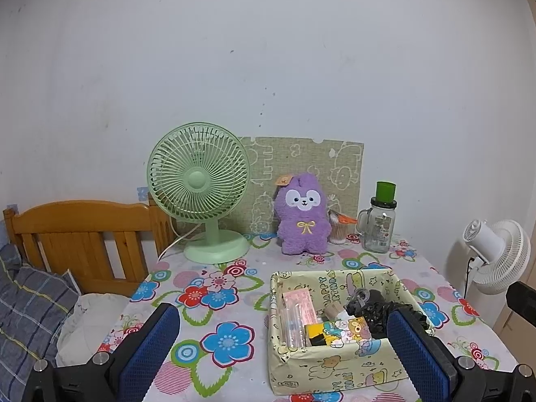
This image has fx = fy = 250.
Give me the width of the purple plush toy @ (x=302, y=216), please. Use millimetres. ~134 millimetres.
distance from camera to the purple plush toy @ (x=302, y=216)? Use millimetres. ~628 millimetres.
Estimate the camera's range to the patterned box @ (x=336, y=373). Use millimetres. ~252 millimetres.
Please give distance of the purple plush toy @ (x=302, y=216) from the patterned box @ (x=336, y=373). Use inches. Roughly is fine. ~17 inches.
